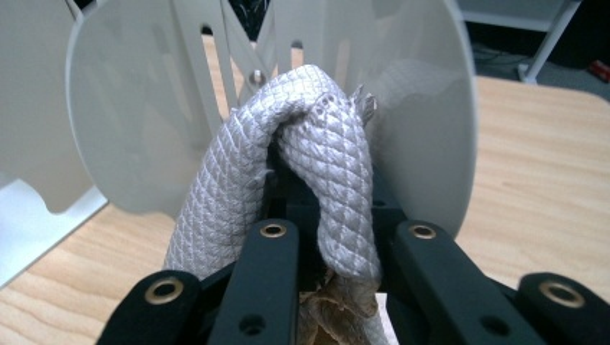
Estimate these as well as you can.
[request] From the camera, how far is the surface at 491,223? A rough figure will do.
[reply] Its depth is about 0.23 m.
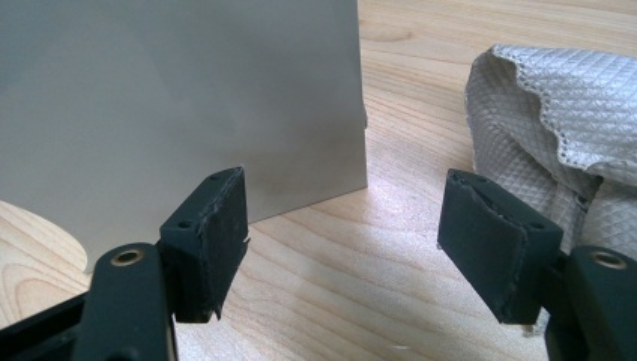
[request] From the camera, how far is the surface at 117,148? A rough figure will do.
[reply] Its depth is about 0.09 m.
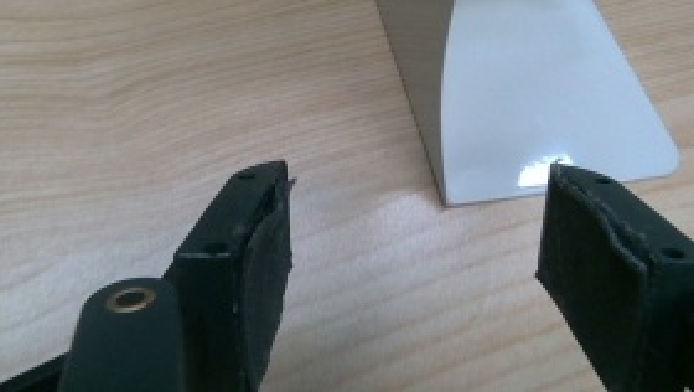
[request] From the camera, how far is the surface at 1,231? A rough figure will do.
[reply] Its depth is about 0.13 m.
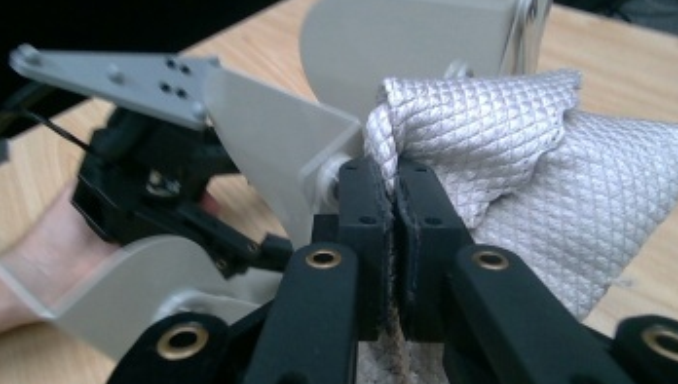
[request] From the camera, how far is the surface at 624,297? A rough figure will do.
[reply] Its depth is about 0.22 m.
